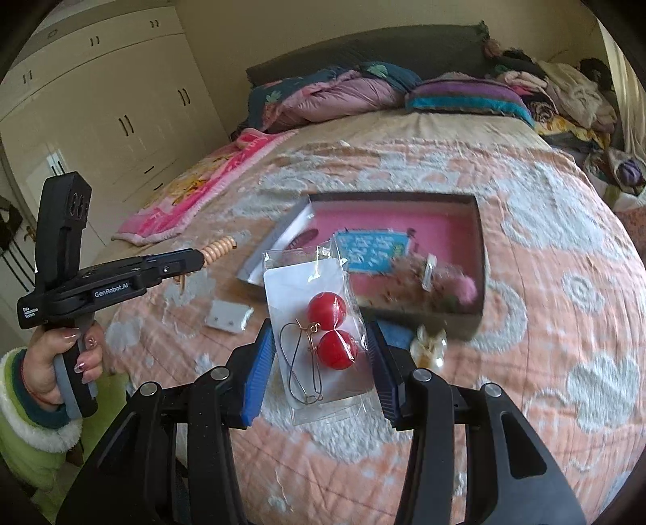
For this image, determine the depth of the spot at pixel x=377, y=351. Answer in centimeters.
approximately 9.7 cm
Depth check: which is nearer the camera, the spot at pixel x=206, y=287 or the spot at pixel x=480, y=255?
the spot at pixel x=480, y=255
how far is the spot at pixel x=377, y=351 from the spot at pixel x=206, y=287 in real life
Answer in centimeters.
approximately 36.8 cm
Pick the nearer of the spot at pixel x=197, y=86 and the spot at pixel x=320, y=414.
the spot at pixel x=320, y=414
